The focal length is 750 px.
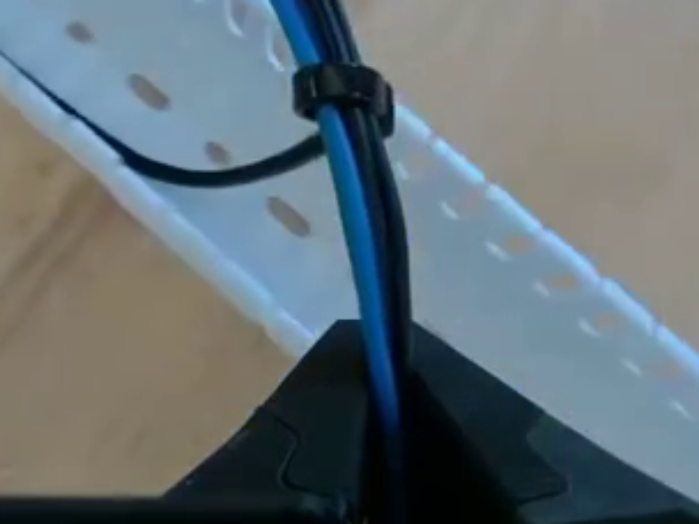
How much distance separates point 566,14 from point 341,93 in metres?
0.147

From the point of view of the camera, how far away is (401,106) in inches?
7.88

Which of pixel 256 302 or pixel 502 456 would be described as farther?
pixel 256 302

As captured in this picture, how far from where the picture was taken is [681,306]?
0.670 ft

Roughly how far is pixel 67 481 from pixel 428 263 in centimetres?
10.6

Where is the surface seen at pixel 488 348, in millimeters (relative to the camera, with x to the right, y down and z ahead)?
(35, 22, 196)

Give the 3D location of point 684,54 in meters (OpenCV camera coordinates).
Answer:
(0.093, -0.058, 0.212)

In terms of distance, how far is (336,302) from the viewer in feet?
0.633

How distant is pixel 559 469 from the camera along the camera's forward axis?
0.213ft

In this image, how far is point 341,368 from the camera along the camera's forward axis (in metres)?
0.085

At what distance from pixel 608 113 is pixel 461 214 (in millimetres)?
51

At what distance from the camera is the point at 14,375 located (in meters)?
0.181

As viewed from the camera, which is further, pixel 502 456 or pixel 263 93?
pixel 263 93

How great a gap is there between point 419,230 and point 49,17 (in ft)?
0.375

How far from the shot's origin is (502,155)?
20.3cm

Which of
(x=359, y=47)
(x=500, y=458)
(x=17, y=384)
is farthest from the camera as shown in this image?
(x=359, y=47)

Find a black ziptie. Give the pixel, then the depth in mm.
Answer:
(343, 95), 85 mm

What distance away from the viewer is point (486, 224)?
199mm
